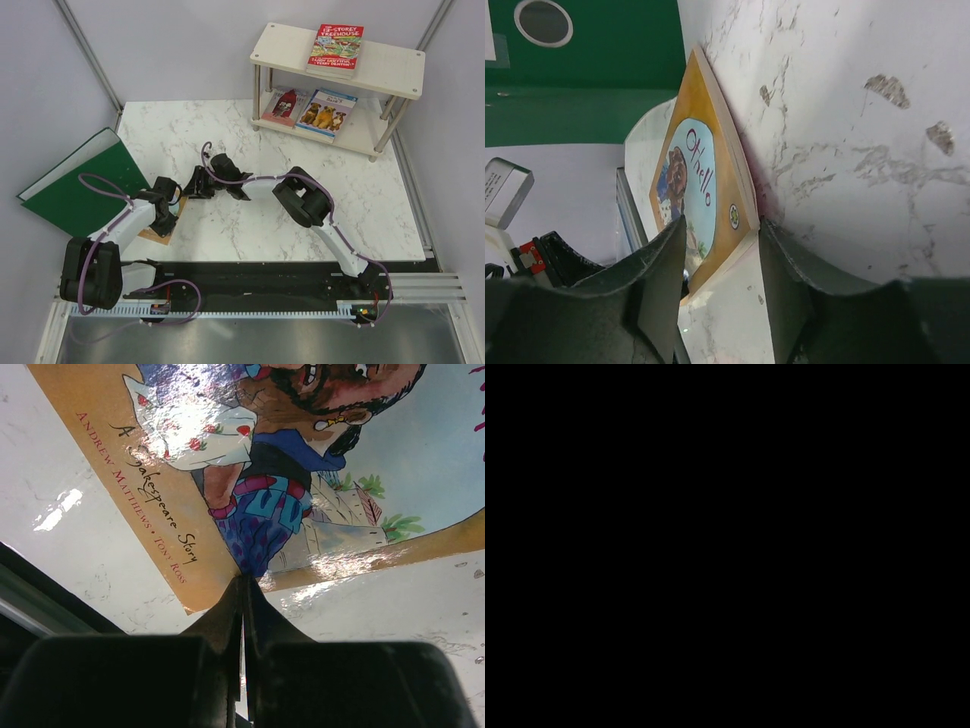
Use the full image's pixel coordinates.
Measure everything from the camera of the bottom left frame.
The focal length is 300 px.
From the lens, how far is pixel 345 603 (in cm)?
16.1

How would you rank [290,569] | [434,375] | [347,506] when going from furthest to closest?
[290,569] > [347,506] > [434,375]

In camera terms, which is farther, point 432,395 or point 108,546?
point 108,546

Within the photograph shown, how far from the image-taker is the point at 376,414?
4.06 inches

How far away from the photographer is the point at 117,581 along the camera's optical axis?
0.534ft

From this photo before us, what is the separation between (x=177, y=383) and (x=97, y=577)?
0.111 meters

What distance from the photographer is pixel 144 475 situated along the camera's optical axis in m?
0.121

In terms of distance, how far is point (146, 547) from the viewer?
0.141 meters

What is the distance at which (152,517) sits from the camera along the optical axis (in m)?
0.131

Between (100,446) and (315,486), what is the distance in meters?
0.087

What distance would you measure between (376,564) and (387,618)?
4.5cm

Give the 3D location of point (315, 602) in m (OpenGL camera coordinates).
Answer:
(0.037, -0.030, -0.162)

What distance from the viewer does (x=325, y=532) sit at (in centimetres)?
12.9

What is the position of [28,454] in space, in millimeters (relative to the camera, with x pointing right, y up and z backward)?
(-94, 40, -127)

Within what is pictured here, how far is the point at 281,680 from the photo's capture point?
0.031m

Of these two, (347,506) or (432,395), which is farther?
(347,506)

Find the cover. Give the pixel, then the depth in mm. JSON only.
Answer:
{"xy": [303, 478], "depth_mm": 117}

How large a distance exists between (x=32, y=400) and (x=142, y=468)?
4.9cm
